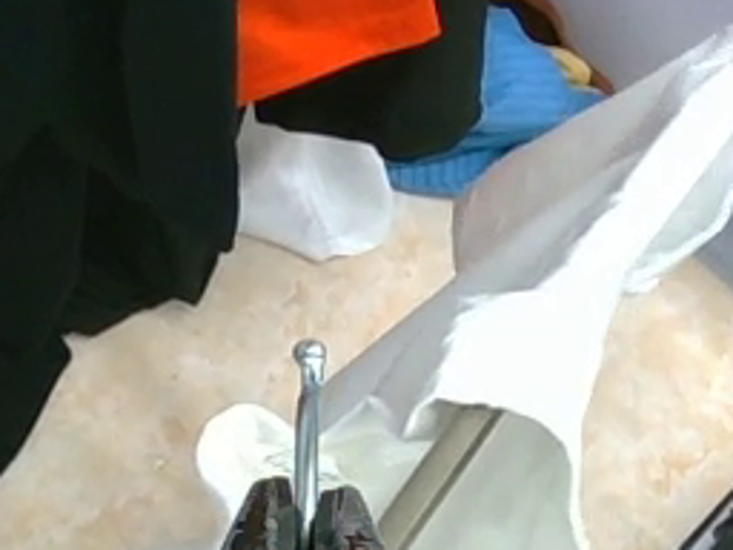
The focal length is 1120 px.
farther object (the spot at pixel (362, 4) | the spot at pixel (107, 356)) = The spot at pixel (107, 356).
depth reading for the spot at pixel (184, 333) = 75 centimeters.
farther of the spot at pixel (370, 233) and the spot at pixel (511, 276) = The spot at pixel (370, 233).
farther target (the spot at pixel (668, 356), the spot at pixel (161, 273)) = The spot at pixel (668, 356).
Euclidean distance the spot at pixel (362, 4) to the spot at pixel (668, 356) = 44 centimeters.
